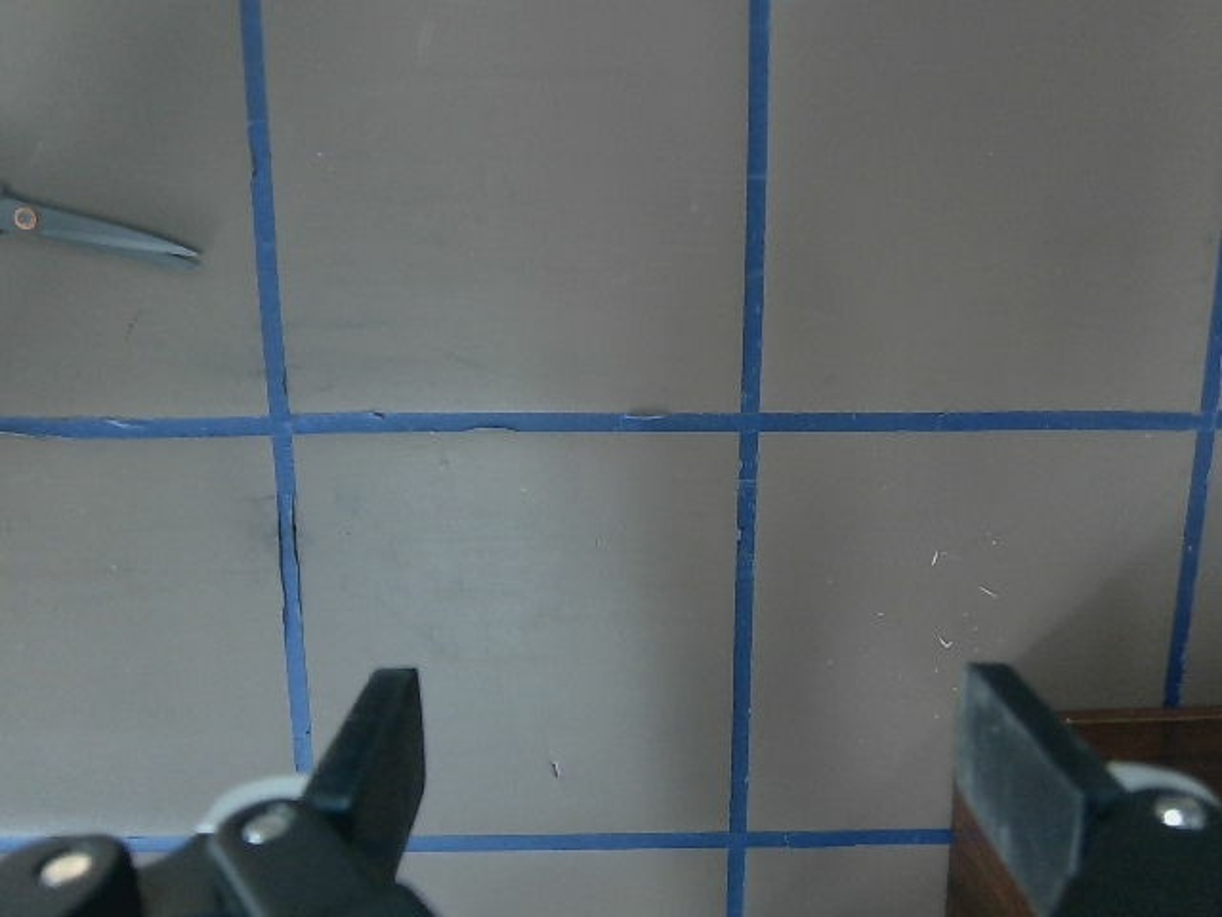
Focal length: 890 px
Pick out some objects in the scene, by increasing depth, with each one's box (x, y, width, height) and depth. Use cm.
- scissors: [0, 187, 199, 80], 42.2 cm
- brown wooden box: [945, 707, 277, 210], 45.5 cm

